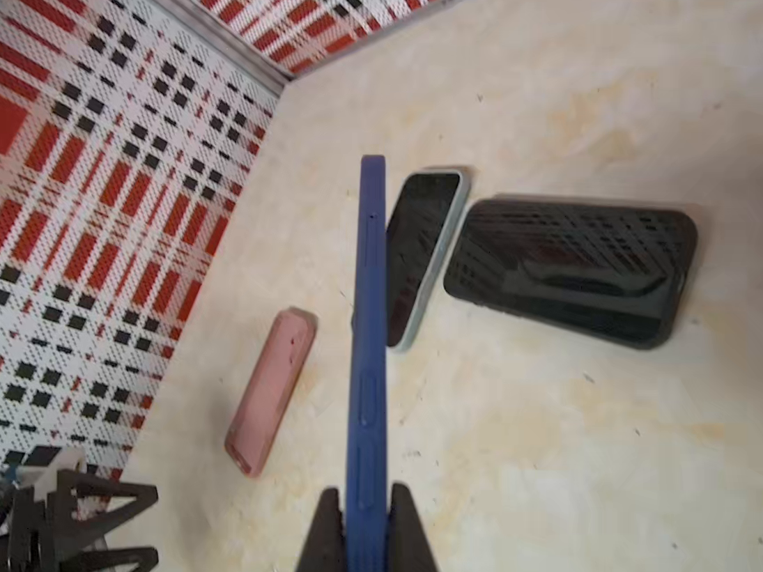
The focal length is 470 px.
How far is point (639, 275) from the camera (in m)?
0.251
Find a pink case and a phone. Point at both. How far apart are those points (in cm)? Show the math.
Pink case: pixel (255, 425), depth ≈ 47.9 cm
Phone: pixel (584, 268), depth ≈ 27.5 cm
Difference in the image plane ≈ 28.3 cm
Depth difference = 47.9 - 27.5 = 20.4 cm
Distance = √(difference in the image plane² + depth difference²) = √(28.3² + 20.4²) = 34.9 cm
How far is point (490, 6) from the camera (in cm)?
46.2
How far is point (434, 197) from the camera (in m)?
0.395
